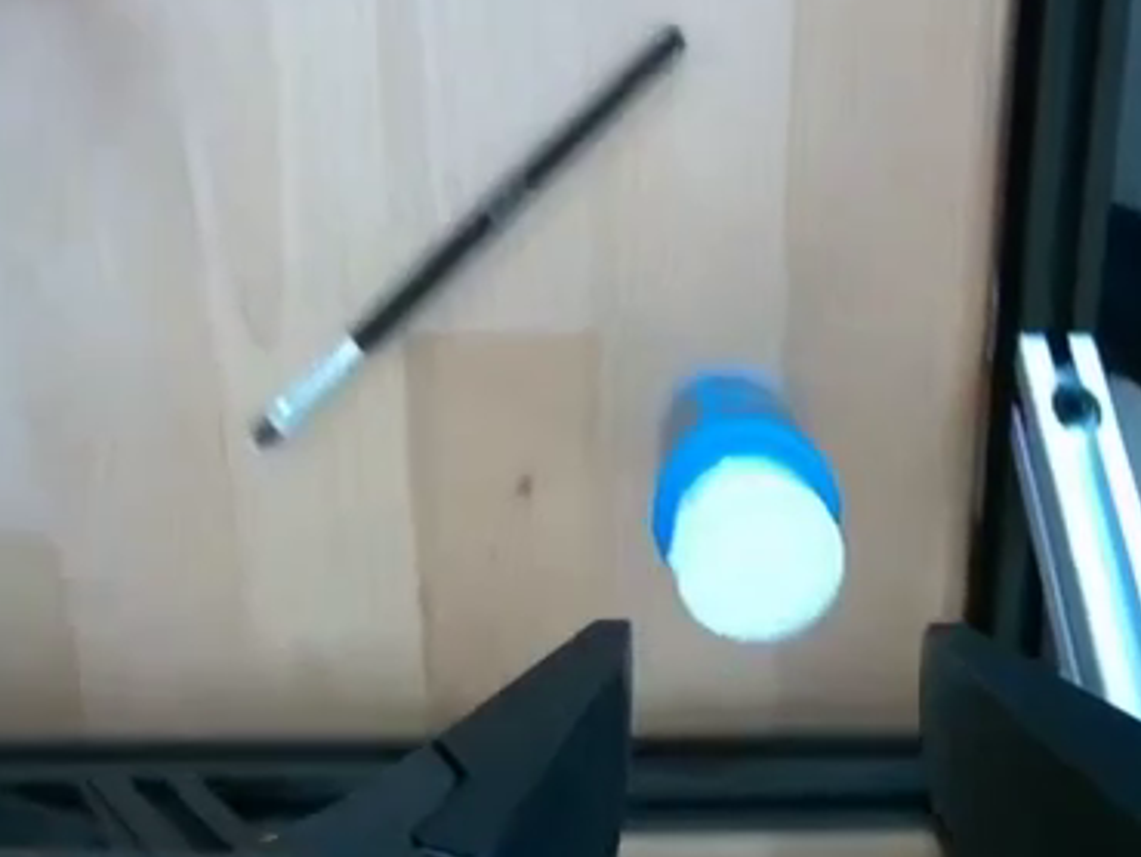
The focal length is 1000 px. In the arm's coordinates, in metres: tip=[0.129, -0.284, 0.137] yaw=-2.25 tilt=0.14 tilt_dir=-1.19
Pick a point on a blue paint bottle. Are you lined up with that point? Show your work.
Blue paint bottle: at (747, 513)
Going straight down, the gripper lands at: (727, 549)
Gap right in the image ~ 0.003 m
Gap up in the image ~ 0.005 m
Image right, in the arm's axes = (cos(yaw), sin(yaw)) = (cos(-2.25), sin(-2.25)) = (-0.628, -0.778)
Image up, in the arm's axes = (-sin(yaw), cos(yaw)) = (0.778, -0.628)
Move = gap right * image right + gap up * image up = 0.003 * (-0.628, -0.778) + 0.005 * (0.778, -0.628) = (0.002, -0.005) m
New position = tip + move = (0.129, -0.284) + (0.002, -0.005) = (0.131, -0.289) m
Distance to move = sqrt(0.002**2 + (-0.005)**2) = 0.005 m
Lined up (within 0.02 m)? 0.005 < 0.02, so yes
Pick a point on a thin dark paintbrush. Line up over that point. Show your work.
Thin dark paintbrush: at (470, 235)
Going straight down, the gripper lands at: (727, 549)
Gap right in the image ~ -0.050 m
Gap up in the image ~ 0.049 m
Image right, in the arm's axes = (cos(yaw), sin(yaw)) = (cos(-2.25), sin(-2.25)) = (-0.628, -0.778)
Image up, in the arm's axes = (-sin(yaw), cos(yaw)) = (0.778, -0.628)
Move = gap right * image right + gap up * image up = -0.050 * (-0.628, -0.778) + 0.049 * (0.778, -0.628) = (0.070, 0.008) m
New position = tip + move = (0.129, -0.284) + (0.070, 0.008) = (0.199, -0.276) m
Distance to move = sqrt(0.070**2 + 0.008**2) = 0.070 m
Lined up to begin with (within 0.02 m)? 0.070 >= 0.02, so no
